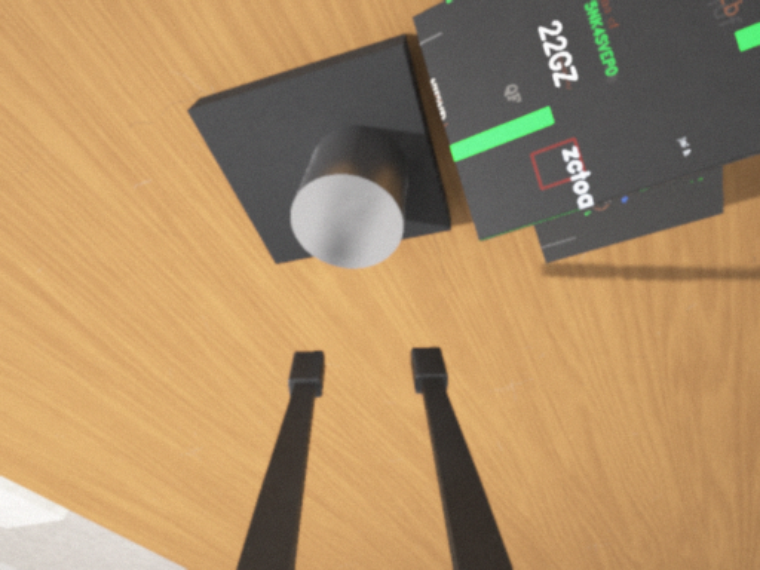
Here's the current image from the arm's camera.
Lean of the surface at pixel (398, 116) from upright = 90°
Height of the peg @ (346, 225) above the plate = 37 mm
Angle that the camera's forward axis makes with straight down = 43°
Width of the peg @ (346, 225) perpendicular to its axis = 39 mm
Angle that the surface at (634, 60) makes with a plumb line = 50°
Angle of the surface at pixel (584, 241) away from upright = 90°
